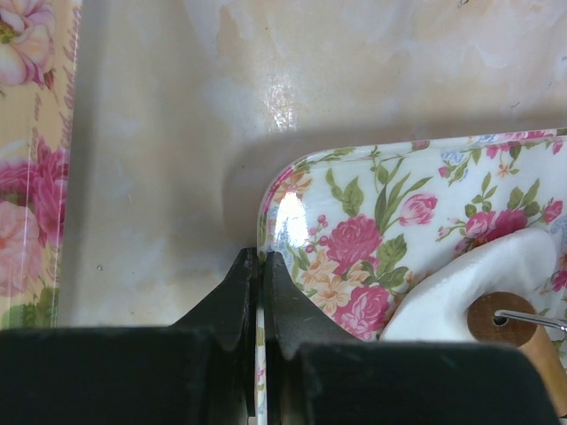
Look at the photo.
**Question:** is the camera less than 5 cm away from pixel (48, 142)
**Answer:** No.

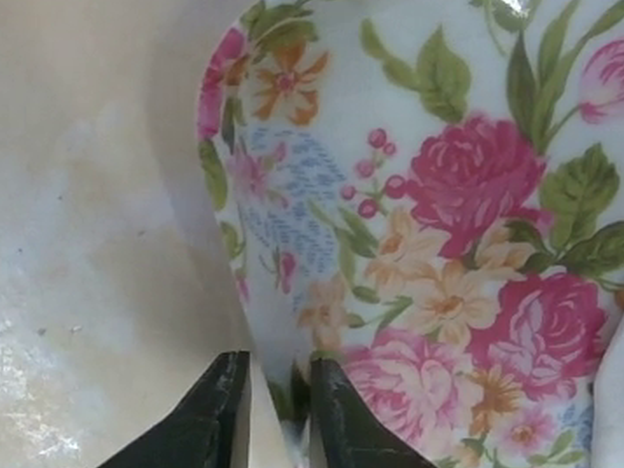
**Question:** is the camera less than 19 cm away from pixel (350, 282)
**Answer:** Yes.

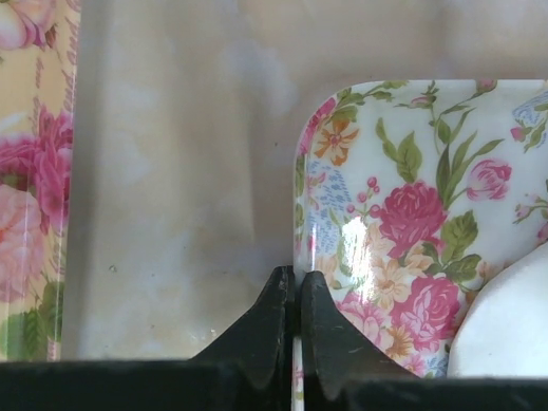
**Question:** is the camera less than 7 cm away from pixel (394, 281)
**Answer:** No.

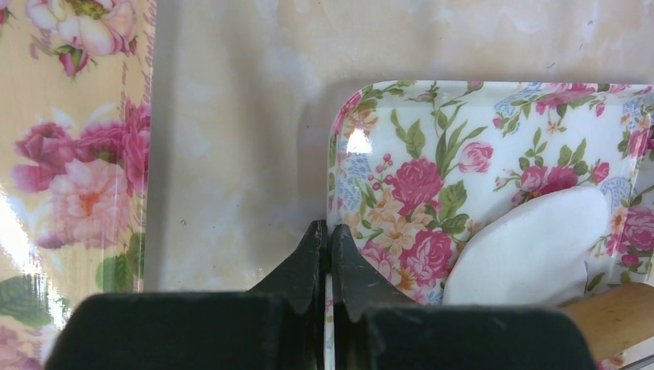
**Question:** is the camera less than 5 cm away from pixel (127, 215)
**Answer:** No.

